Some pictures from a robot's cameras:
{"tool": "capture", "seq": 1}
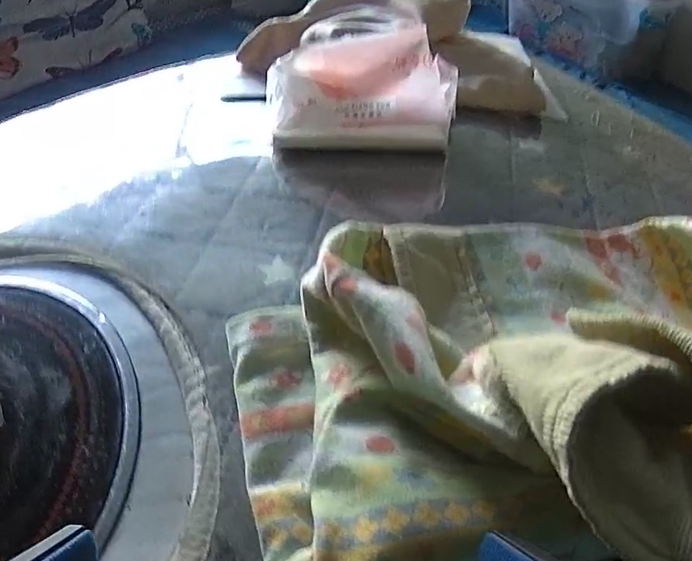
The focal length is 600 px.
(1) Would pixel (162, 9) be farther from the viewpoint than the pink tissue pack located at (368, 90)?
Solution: yes
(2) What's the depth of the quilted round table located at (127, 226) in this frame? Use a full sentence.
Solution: The estimated depth of the quilted round table located at (127, 226) from the camera is 34.0 cm.
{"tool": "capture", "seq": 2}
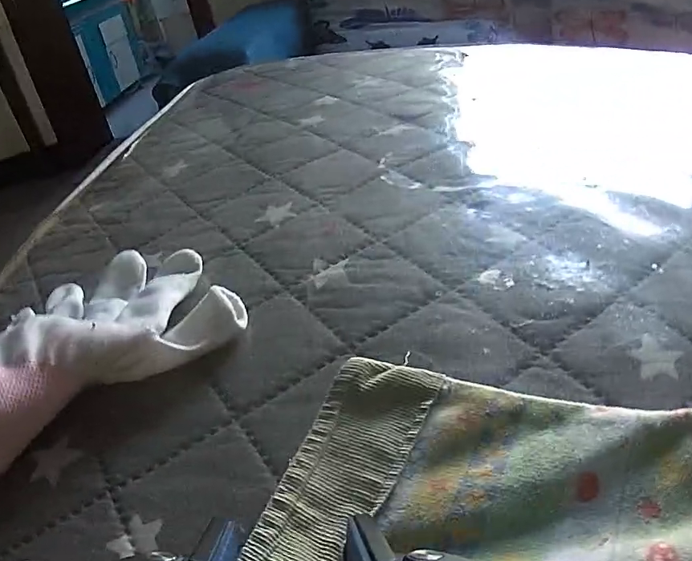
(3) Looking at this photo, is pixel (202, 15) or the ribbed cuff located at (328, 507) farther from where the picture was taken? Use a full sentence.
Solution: For pixel (202, 15) versus the ribbed cuff located at (328, 507), the deeper object is pixel (202, 15).
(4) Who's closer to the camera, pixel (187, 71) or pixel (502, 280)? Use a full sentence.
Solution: Of pixel (502, 280) and pixel (187, 71), the one nearer the lens is pixel (502, 280).
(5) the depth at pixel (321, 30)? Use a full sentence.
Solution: Pixel (321, 30) lies at roughly 165.0 cm from the camera.
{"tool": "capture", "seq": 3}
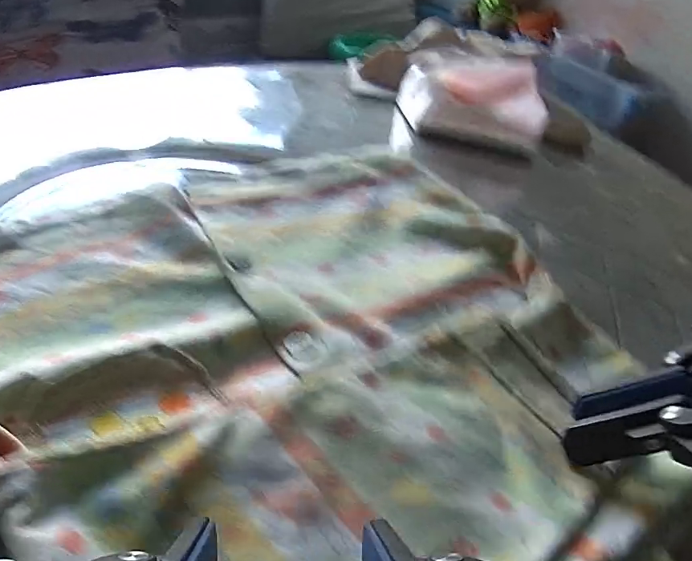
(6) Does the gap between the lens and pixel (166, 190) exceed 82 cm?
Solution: no
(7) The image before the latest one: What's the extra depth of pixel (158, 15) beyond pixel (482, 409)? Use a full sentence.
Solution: Seen from the camera, pixel (158, 15) lies further off than pixel (482, 409) by about 333.1 cm.
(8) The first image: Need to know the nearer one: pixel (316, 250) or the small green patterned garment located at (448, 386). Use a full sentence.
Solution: From the camera's viewpoint, the closer of pixel (316, 250) and the small green patterned garment located at (448, 386) is the small green patterned garment located at (448, 386).
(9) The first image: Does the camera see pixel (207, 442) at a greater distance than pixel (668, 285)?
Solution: no
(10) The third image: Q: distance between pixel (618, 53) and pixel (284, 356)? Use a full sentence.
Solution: The real-world distance between pixel (618, 53) and pixel (284, 356) is approximately 177.6 cm.
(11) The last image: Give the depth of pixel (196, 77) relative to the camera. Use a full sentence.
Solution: Measured from the camera, pixel (196, 77) is 57.9 cm away.
